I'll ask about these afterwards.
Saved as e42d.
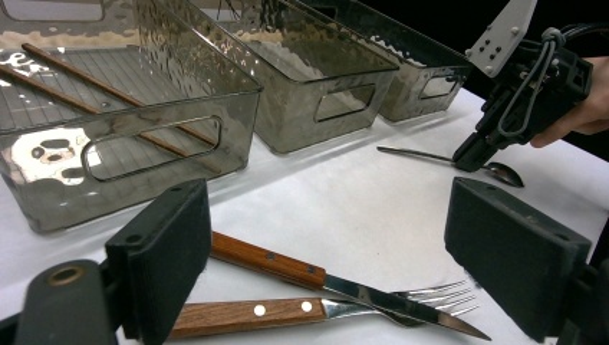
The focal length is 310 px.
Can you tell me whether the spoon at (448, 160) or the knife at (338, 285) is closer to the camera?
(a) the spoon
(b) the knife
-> (b)
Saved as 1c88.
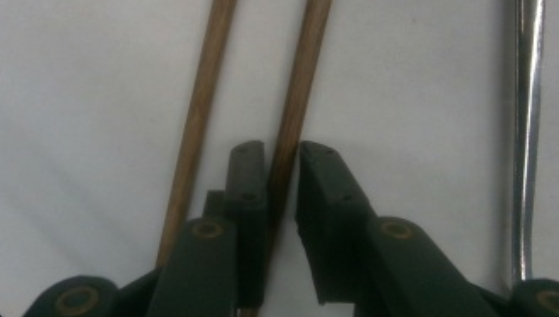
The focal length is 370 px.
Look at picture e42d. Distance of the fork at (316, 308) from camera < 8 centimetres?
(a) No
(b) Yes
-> (a)
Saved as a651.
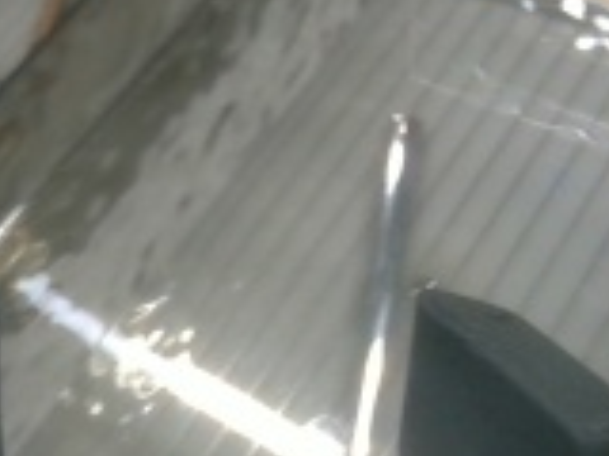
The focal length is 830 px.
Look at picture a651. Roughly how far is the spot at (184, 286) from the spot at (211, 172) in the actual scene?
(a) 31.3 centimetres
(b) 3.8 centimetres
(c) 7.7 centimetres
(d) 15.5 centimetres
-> (b)
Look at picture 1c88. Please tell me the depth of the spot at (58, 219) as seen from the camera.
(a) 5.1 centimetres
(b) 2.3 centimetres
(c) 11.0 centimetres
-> (c)
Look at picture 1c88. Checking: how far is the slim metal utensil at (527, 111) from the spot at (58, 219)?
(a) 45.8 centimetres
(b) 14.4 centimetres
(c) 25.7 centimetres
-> (b)
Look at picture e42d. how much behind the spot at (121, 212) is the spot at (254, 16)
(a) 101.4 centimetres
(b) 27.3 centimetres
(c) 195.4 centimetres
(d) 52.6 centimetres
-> (b)
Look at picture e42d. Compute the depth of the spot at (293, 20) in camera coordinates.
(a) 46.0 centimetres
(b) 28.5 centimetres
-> (a)
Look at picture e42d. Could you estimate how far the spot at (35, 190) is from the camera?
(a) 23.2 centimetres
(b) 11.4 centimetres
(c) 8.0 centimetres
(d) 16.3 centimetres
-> (d)
